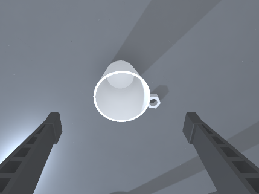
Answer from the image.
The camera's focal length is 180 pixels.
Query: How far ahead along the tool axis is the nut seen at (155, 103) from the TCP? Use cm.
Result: Around 23 cm.
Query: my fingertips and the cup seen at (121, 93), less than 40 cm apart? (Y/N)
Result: Y.
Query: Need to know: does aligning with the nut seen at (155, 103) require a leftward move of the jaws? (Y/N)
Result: N.
